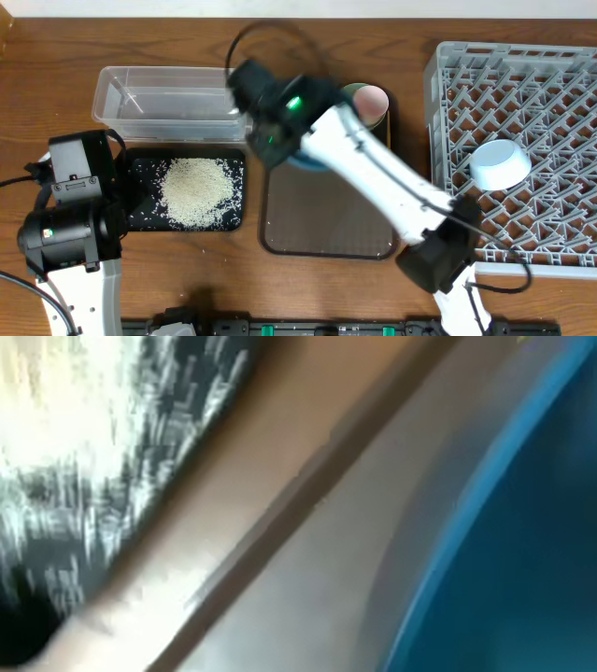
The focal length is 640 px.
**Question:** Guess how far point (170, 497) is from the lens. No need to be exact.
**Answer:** 29 cm

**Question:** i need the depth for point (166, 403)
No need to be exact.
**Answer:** 29 cm

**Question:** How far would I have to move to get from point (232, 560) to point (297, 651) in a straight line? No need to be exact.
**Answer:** 5 cm

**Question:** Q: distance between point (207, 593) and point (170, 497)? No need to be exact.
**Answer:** 5 cm

